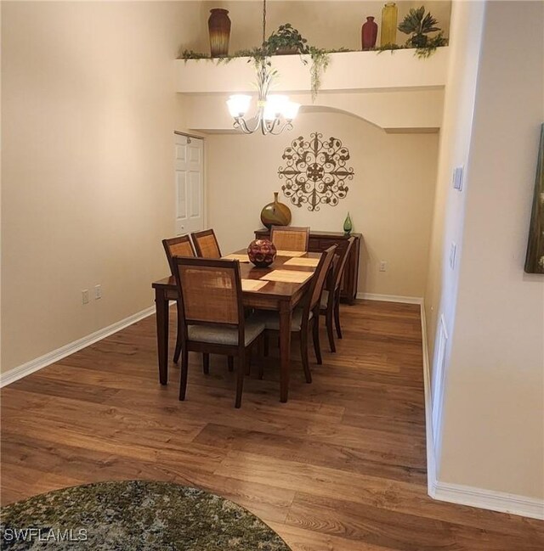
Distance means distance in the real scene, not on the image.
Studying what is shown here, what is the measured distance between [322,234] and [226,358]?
2155 mm

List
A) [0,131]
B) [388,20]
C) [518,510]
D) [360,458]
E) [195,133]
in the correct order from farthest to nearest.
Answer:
[195,133], [388,20], [0,131], [360,458], [518,510]

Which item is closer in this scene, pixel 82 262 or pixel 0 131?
pixel 0 131

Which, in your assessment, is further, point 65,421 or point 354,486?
point 65,421

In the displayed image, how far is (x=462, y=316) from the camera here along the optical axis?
1942 mm

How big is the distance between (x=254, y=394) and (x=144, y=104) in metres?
3.02

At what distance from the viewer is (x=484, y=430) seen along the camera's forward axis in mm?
2002

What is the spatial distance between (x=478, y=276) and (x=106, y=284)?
322cm

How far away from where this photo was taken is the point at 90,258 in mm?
3912

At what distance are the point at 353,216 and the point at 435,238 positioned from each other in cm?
155

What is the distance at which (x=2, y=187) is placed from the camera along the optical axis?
2982 millimetres

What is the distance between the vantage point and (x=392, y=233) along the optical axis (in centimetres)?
543

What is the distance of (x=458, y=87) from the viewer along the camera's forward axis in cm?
283

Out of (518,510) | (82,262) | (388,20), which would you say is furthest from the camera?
(388,20)

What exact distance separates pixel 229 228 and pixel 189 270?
130 inches

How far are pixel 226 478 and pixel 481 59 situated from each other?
2.07 m

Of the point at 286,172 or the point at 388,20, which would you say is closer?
the point at 388,20

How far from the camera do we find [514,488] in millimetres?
2010

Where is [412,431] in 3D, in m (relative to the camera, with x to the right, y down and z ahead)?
(0.79, 0.88, 2.64)

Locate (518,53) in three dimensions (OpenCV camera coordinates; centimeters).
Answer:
(90, -81, 172)

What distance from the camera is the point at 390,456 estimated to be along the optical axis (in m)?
2.40

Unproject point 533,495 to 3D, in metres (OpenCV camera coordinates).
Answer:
(1.11, 0.93, 1.99)

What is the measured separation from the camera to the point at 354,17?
511cm
